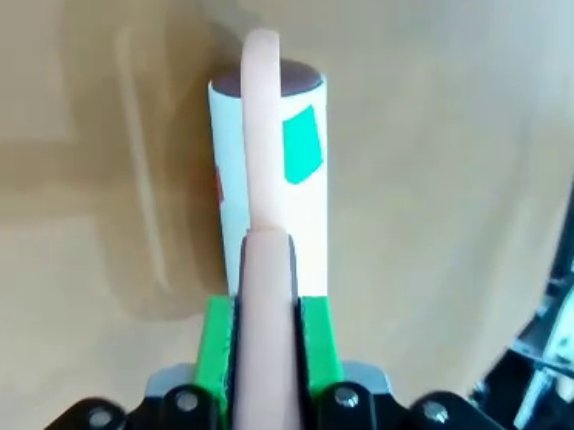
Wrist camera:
In three-dimensional space, how far apart are the point at [506, 325] and the point at [70, 142]? In millimetres, please. -> 713 mm.
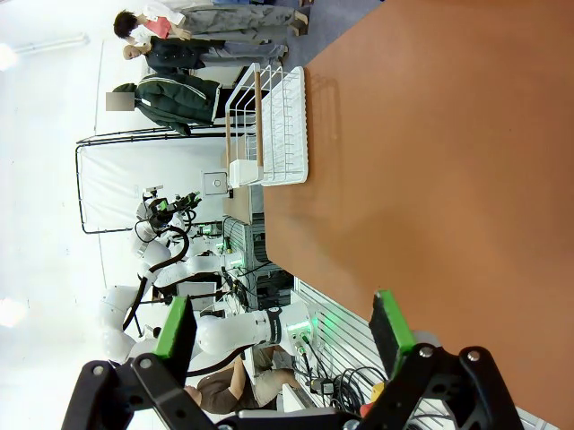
In three-dimensional space, how far apart are the point at [44, 25] and the point at [255, 274]? In millimetres, please. -> 3552 mm.
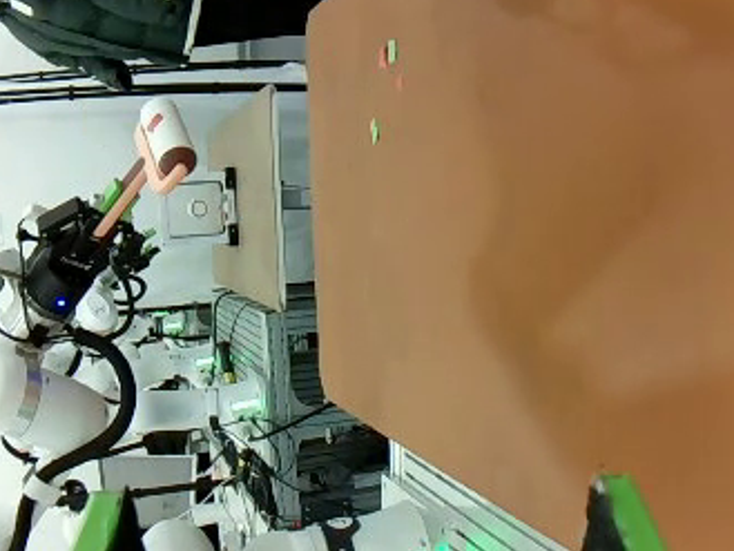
In three-dimensional space, how far apart are the point at [92, 150] and the point at [273, 197]? In millimetres, please. -> 1352 mm.
